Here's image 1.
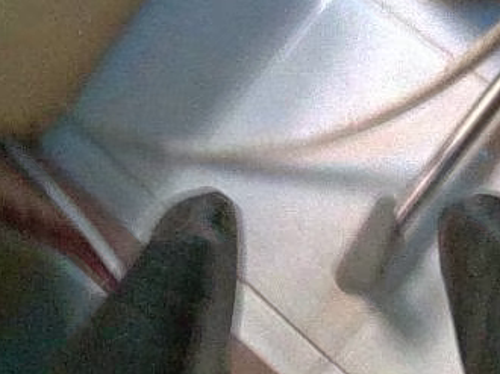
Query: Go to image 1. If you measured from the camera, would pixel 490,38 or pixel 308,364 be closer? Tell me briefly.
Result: Pretty sure it's pixel 490,38.
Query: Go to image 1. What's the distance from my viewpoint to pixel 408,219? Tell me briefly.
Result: 439 millimeters or so.
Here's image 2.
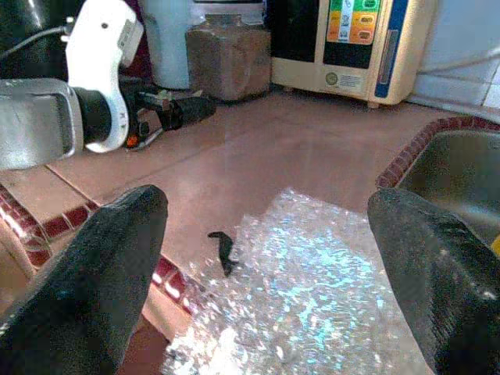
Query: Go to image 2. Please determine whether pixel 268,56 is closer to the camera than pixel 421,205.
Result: No
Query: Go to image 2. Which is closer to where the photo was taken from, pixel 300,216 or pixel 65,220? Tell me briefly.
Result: Pixel 300,216 is nearer.
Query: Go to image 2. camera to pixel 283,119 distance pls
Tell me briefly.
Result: Looks like 459 millimeters.
